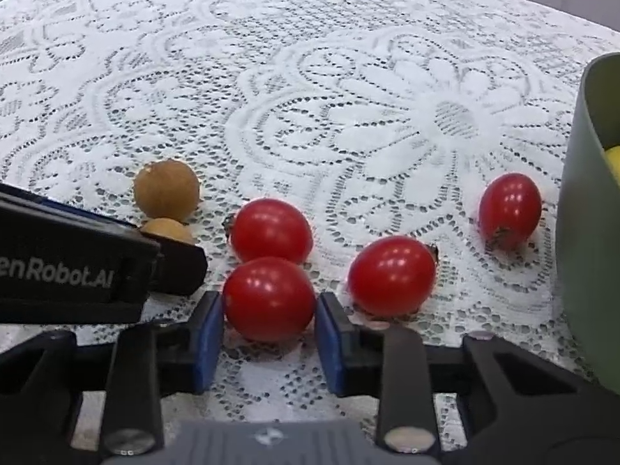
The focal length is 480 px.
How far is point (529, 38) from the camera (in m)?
0.365
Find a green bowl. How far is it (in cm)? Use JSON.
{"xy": [610, 271], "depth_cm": 11.6}
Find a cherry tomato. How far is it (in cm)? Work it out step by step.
Position in the image: (269, 298)
Opposite edges: (261, 257), (278, 343)
Size in the image = sqrt((278 - 261)^2 + (343 - 257)^2) = 88 px
Actual size ≈ 2.6 cm
Distance = focal length * actual size / size in the image = 480 * 2.6 / 88 = 14.2 cm
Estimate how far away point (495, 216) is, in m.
0.191
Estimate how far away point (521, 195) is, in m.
0.187
